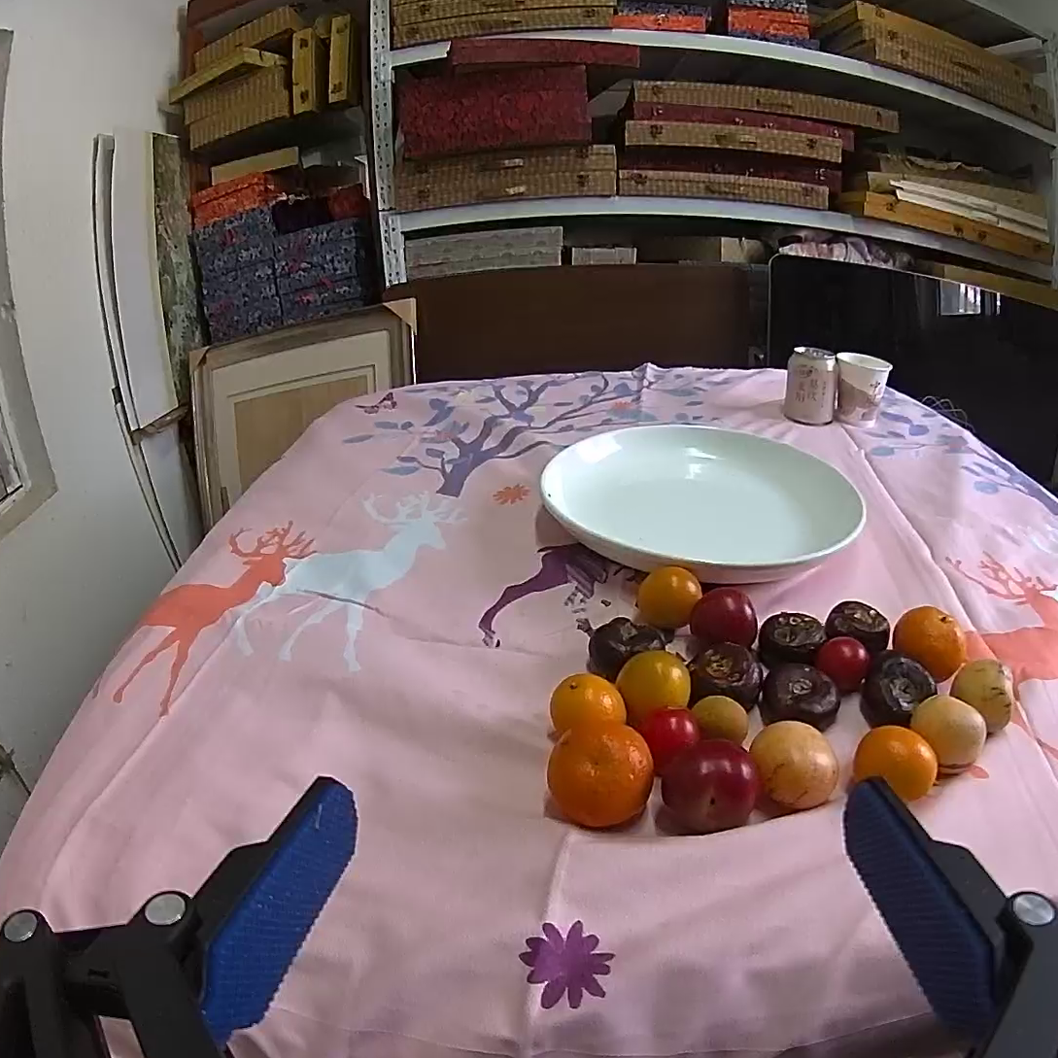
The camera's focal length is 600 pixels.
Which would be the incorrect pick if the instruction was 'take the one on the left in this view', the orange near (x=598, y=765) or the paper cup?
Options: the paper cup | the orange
the paper cup
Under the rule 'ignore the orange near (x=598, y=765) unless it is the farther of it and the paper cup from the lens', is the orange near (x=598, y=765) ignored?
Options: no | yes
yes
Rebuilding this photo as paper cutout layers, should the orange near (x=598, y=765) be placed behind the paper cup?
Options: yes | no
no
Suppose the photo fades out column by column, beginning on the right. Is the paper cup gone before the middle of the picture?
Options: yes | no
yes
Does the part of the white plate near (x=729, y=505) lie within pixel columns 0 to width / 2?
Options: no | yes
no
